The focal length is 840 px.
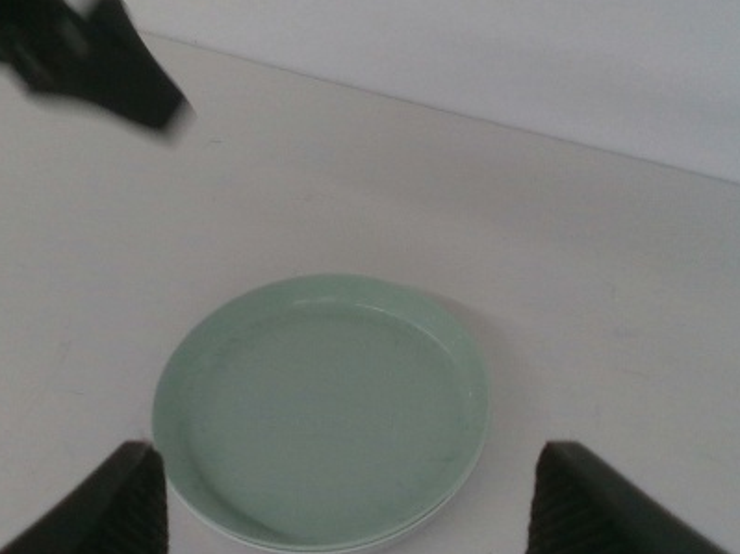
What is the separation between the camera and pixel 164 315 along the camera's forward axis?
54.1cm

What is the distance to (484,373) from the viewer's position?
0.478m

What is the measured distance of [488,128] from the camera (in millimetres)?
669

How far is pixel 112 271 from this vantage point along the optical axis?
0.574 meters

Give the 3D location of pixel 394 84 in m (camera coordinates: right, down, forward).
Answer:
(0.020, -0.162, 0.710)

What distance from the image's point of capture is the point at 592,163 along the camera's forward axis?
62.9 centimetres

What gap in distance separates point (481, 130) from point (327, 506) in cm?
34.8

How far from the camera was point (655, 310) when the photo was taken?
526 mm

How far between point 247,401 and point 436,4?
1.122ft

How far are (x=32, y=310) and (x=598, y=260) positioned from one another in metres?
0.376

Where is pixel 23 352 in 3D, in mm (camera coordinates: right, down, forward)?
(-223, 49, 523)

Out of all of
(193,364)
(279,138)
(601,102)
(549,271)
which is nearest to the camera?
(193,364)

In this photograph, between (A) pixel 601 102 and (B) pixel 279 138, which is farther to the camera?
(B) pixel 279 138

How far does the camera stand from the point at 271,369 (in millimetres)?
502

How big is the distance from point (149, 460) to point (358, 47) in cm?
63.6

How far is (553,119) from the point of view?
2.152ft

